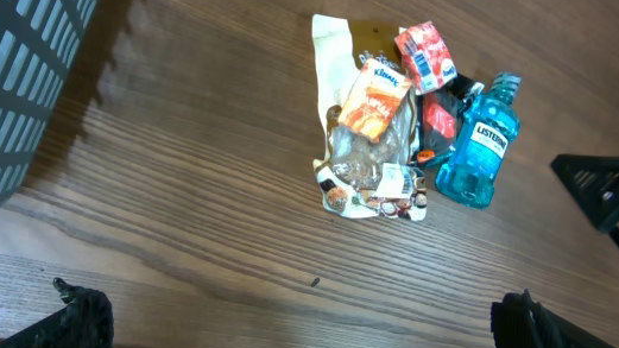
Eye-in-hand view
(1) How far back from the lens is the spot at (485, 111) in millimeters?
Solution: 474 mm.
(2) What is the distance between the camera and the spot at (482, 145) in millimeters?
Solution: 472 mm.
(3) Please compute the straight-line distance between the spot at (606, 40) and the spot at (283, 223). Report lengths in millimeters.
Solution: 571 mm.
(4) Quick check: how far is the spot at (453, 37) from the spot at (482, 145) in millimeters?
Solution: 144 mm.
